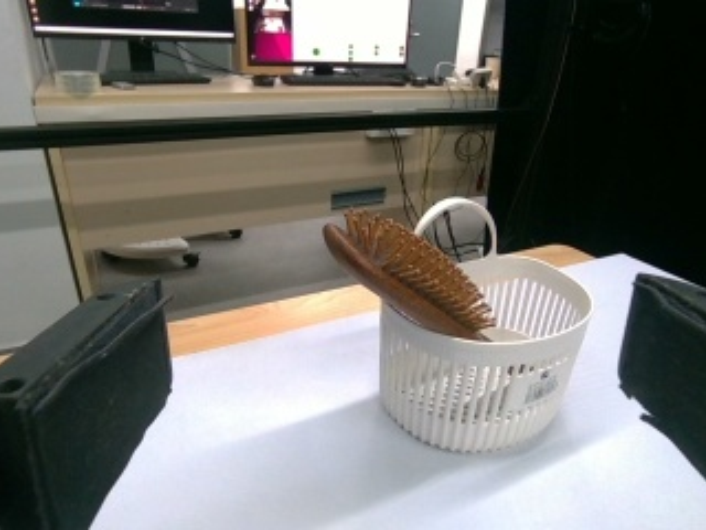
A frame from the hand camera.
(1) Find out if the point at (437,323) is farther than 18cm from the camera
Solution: Yes.
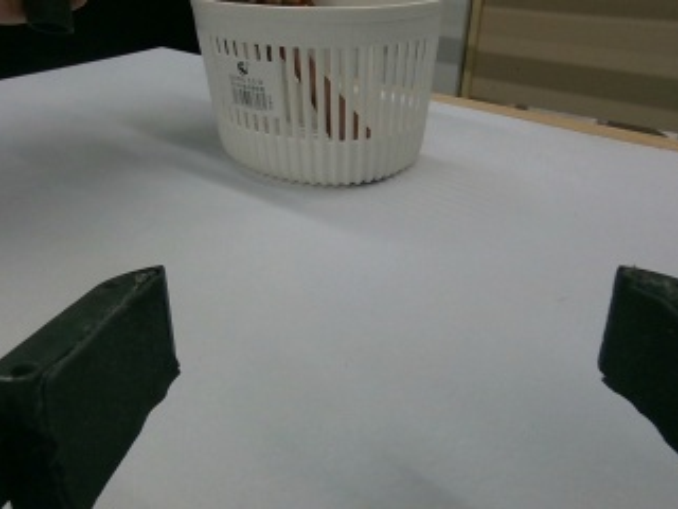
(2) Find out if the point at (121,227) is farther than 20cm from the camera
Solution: Yes.
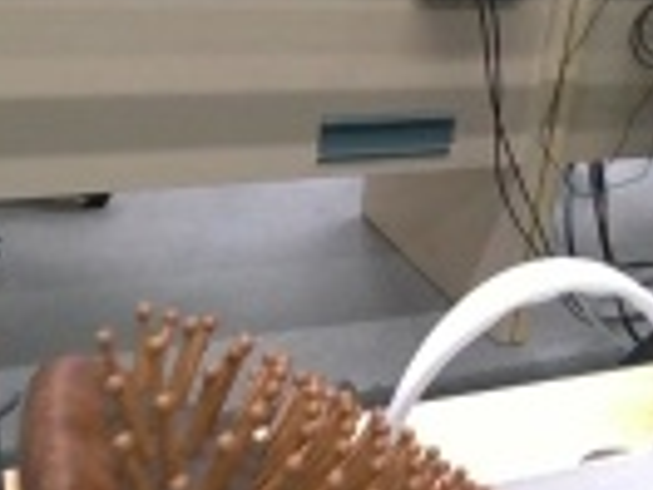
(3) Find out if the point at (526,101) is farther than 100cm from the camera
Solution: Yes.
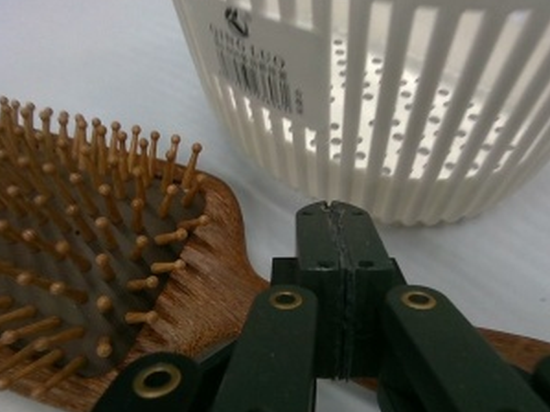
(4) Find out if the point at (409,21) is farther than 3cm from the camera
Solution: Yes.
